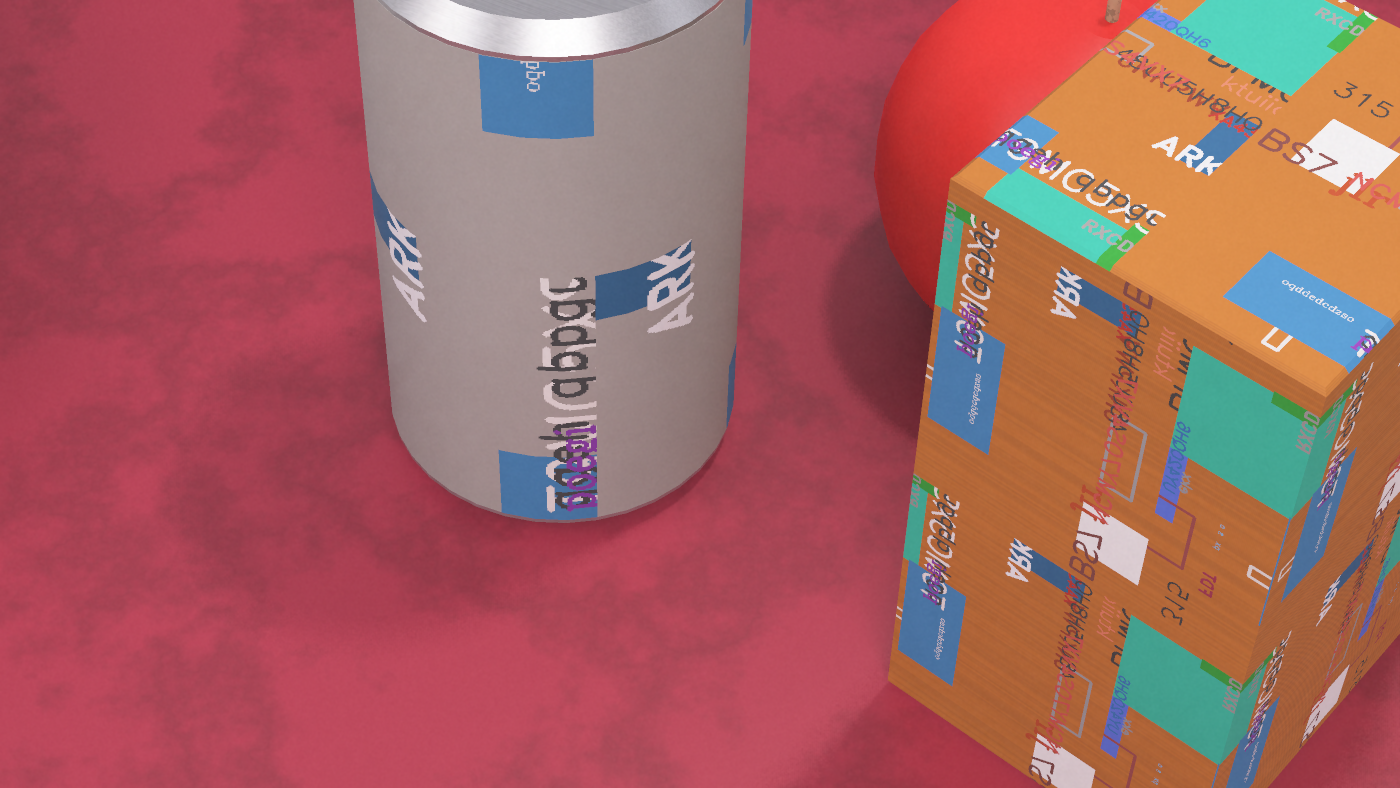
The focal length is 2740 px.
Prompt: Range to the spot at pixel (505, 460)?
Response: Looks like 49.6 cm.

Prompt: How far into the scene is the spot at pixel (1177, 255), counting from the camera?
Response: 38.6 cm, roughly.

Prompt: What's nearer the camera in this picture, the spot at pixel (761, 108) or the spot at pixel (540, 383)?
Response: The spot at pixel (540, 383) is the nearer one.

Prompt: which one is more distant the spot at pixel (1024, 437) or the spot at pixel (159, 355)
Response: The spot at pixel (159, 355), it's more distant.

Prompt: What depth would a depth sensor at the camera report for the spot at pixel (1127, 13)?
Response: The camera is 49.9 cm from the spot at pixel (1127, 13).

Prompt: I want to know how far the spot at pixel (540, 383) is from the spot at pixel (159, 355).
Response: Close to 9.9 cm.

